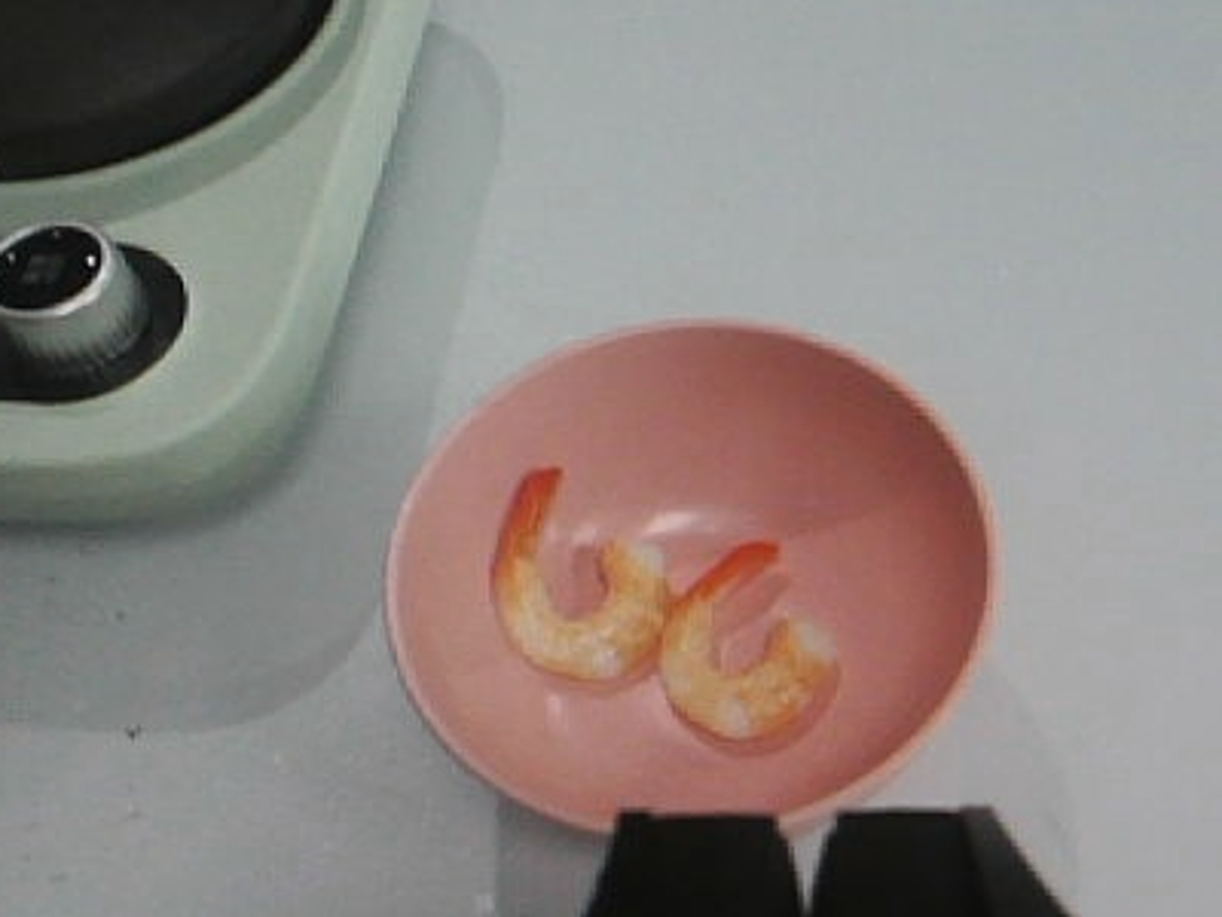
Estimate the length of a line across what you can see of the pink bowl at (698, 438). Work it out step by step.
True size ≈ 13.3 cm
Edges: (388, 583), (992, 565)
Size in the image = √((992 − 388)² + (583 − 565)²) = 604 px
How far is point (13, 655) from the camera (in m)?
0.388
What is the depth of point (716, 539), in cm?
38.6
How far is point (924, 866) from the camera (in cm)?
11.0
